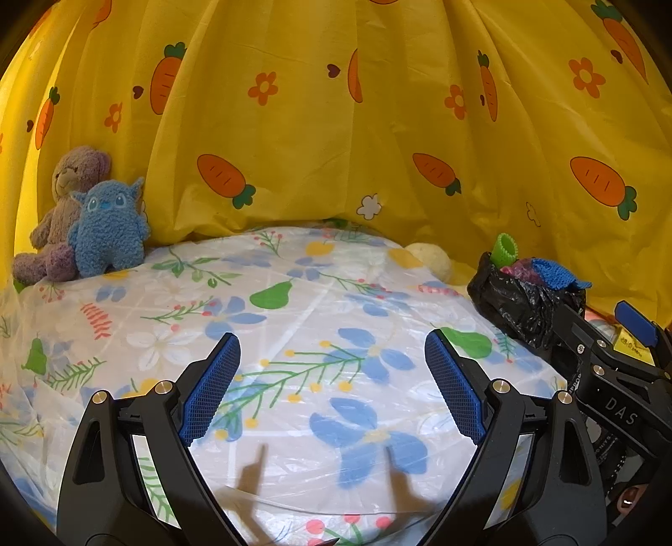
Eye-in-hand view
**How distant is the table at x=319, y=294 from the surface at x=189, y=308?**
About 0.202 m.

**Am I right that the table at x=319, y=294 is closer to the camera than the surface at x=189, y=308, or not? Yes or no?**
No.

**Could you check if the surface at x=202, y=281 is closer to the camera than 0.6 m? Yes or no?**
Yes.

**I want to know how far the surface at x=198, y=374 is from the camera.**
About 0.075 m.

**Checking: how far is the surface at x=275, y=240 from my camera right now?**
About 0.560 m.

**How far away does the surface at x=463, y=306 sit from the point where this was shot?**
About 0.387 m.

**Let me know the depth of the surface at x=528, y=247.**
About 0.519 m.

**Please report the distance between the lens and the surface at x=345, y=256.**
About 0.526 m.

